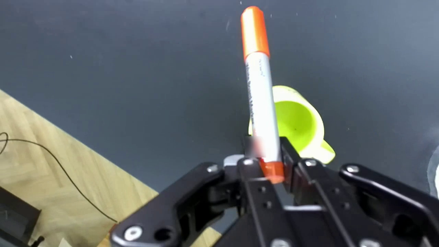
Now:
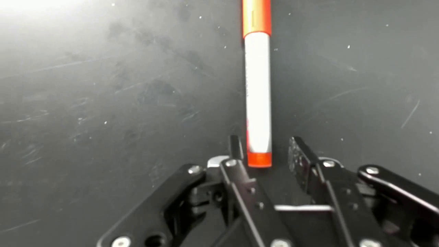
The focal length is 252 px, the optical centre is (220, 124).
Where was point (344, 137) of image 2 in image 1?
out of view
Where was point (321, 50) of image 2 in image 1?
out of view
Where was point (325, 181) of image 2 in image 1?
on the gripper
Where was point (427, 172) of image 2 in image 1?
[301, 14]
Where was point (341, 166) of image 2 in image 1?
on the gripper
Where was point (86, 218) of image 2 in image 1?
[131, 14]
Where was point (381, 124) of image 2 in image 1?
out of view
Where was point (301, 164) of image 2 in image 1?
on the gripper
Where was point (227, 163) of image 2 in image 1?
on the gripper
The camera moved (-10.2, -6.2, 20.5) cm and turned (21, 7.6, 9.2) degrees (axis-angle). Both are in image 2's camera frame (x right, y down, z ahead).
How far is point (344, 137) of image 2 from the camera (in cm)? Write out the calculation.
Match in image 1: out of view, so can't triangulate
Depth by eye ≈ 18.0 cm
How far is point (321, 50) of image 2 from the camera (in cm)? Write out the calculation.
Match in image 1: out of view, so can't triangulate
Depth by eye ≈ 18.4 cm
